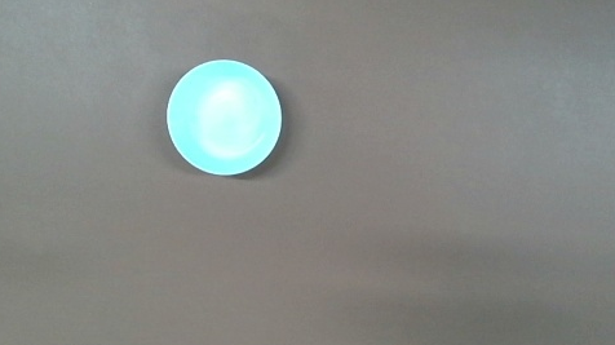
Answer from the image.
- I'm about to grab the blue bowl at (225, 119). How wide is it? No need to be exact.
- 13cm.
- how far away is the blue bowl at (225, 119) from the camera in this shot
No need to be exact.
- 56cm.
